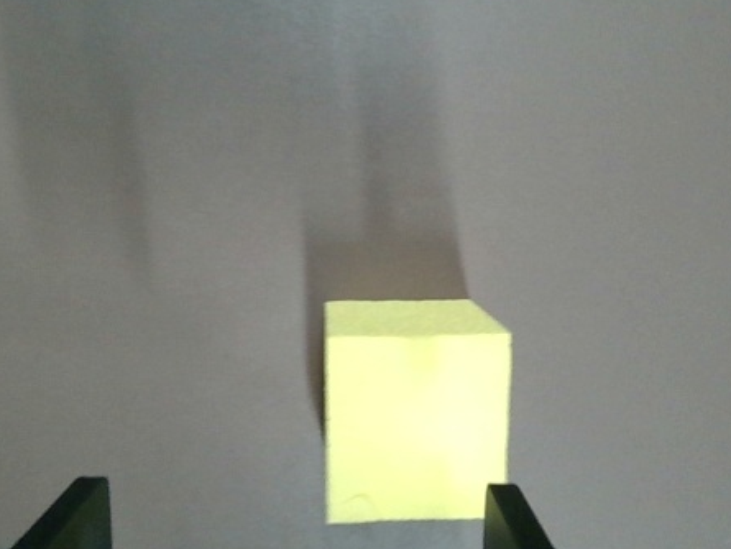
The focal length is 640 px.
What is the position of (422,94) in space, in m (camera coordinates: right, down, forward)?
(0.022, -0.071, 0.251)

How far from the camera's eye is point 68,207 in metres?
0.25

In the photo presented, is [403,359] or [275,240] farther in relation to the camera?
[275,240]

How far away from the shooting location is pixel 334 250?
0.26 m

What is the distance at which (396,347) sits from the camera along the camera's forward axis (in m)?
0.20

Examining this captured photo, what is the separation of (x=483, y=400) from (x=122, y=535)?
170 mm

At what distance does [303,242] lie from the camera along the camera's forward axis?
256 mm

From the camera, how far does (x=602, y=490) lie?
0.924 feet

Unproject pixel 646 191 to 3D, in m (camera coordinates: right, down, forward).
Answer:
(0.114, -0.034, 0.264)

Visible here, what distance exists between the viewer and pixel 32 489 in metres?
0.26

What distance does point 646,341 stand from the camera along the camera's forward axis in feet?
0.90

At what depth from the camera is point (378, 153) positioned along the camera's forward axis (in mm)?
253

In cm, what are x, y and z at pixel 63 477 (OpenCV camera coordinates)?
(-12.8, 8.6, 26.2)

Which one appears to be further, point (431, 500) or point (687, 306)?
point (687, 306)

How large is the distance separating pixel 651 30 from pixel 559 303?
0.11 m

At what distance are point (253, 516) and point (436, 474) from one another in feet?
0.33

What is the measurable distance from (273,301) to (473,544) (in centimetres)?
13.9

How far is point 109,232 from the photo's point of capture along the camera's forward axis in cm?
24.9

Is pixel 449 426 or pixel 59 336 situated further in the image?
pixel 59 336

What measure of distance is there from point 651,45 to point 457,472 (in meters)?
0.18

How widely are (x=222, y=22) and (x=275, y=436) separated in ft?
0.55

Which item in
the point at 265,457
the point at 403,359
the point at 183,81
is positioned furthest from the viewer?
the point at 265,457

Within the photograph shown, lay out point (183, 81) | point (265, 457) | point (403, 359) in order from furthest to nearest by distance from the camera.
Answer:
1. point (265, 457)
2. point (183, 81)
3. point (403, 359)
